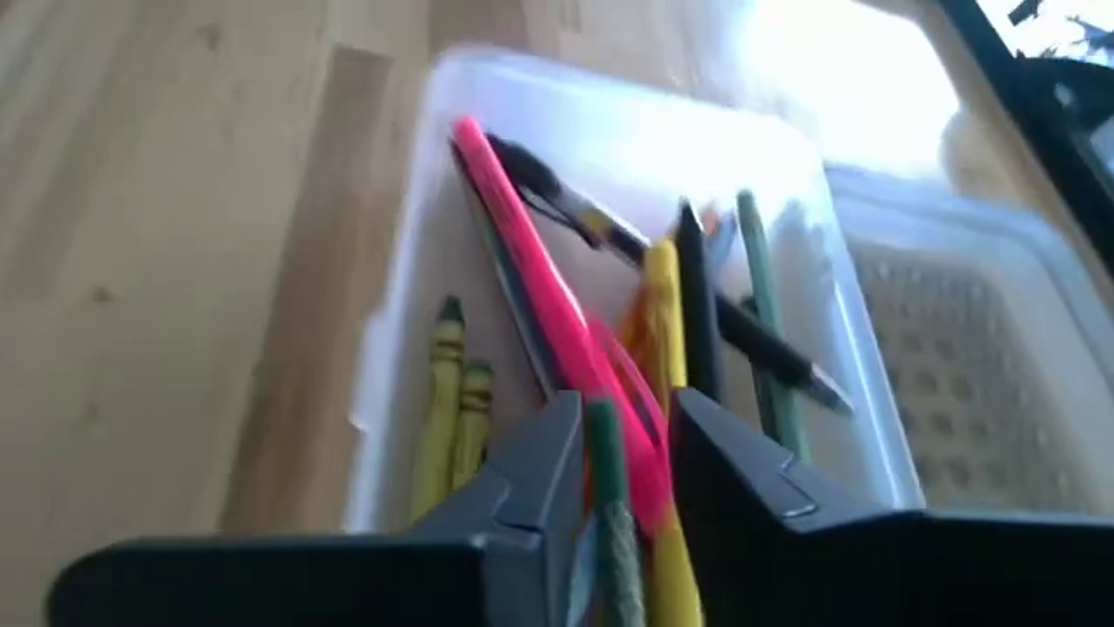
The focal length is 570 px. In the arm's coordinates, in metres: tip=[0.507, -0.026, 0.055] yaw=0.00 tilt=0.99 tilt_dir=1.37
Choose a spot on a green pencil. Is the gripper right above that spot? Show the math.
Green pencil: pixel (606, 497)
Spot straight below the gripper: (582, 451)
Gap right in the picture ≈ 0.007 m
Gap up in the picture ≈ -0.009 m
Picture right, in the arm's axes = (cos(yaw), sin(yaw)) = (cos(0.00), sin(0.00)) = (1.000, 0.000)
Picture up, in the arm's axes = (-sin(yaw), cos(yaw)) = (0.000, 1.000)
Move = gap right × picture right + gap up × picture up = 0.007 × (1.000, 0.000) + (-0.009) × (0.000, 1.000) = (0.007, -0.009) m
Target = tip + move = (0.507, -0.026) + (0.007, -0.009) = (0.514, -0.035) m
Length of the move = √(0.007² + (-0.009)²) = 0.011 m
Lined up (within 0.02 m)? 0.011 < 0.02, so yes
